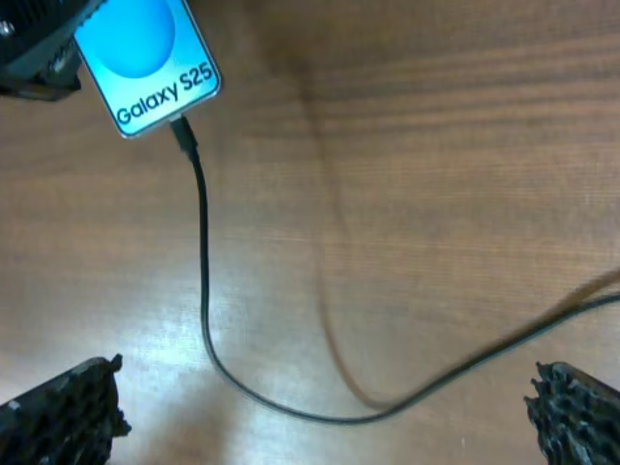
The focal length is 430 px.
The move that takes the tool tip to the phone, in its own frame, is 0.10 meters to the left, 0.06 meters up and 0.18 meters forward.
